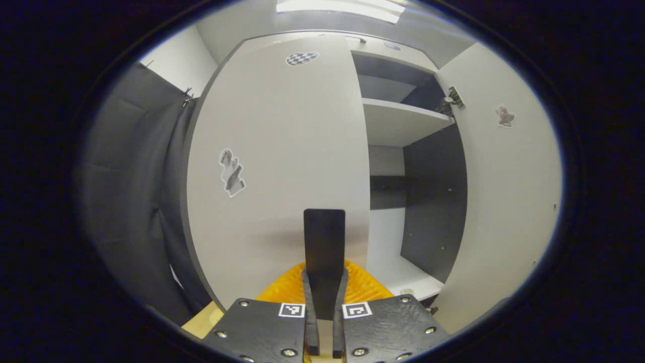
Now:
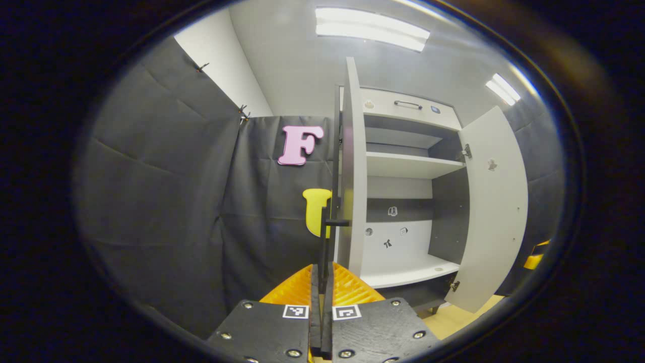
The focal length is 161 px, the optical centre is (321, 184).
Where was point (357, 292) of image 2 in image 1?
on the gripper
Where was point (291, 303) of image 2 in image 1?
on the gripper
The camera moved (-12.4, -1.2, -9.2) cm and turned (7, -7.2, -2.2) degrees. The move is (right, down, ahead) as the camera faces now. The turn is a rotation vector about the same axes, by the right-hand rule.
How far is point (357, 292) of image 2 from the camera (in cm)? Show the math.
Same point in image 1: it moves with the camera, so can't triangulate
Estimated depth: about 7.7 cm
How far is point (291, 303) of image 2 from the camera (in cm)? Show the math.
Same point in image 1: it moves with the camera, so can't triangulate
Estimated depth: about 6.5 cm
